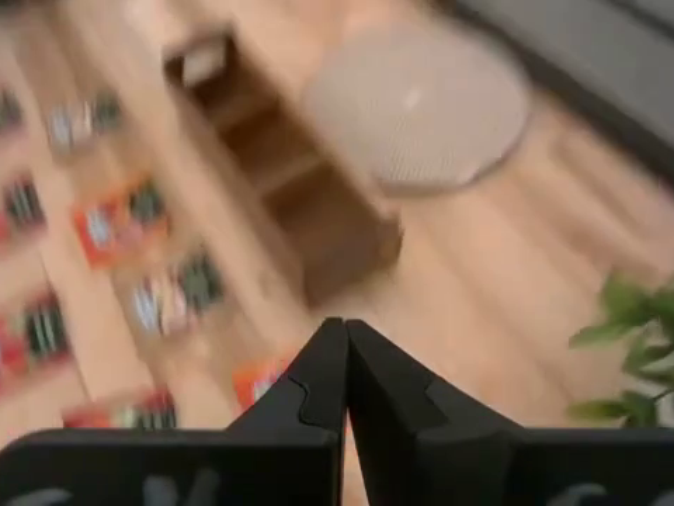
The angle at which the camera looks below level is 63°.
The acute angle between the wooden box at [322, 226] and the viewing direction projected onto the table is 30°.
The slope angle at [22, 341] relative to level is 4°.
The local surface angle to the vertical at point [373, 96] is 90°.
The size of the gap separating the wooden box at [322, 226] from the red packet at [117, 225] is 53 mm.
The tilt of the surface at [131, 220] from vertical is 90°.
